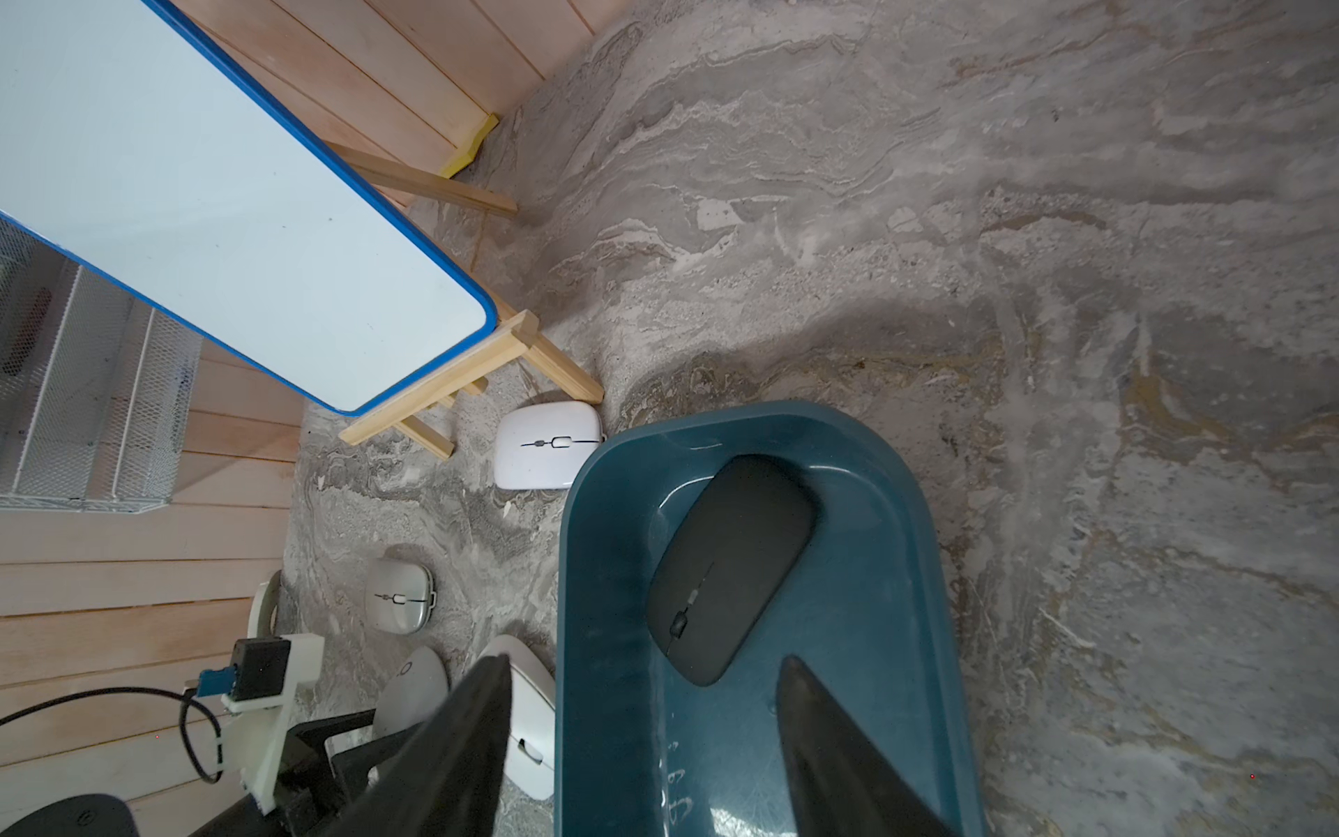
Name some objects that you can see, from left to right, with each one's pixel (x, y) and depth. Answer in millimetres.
1. small whiteboard: [132, 145], 223 mm
2. white computer mouse: [399, 596], 421 mm
3. wooden easel: [519, 335], 262 mm
4. white computer mouse: [530, 762], 292 mm
5. white computer mouse: [541, 446], 328 mm
6. blue plastic tray: [643, 750], 254 mm
7. black computer mouse: [737, 544], 233 mm

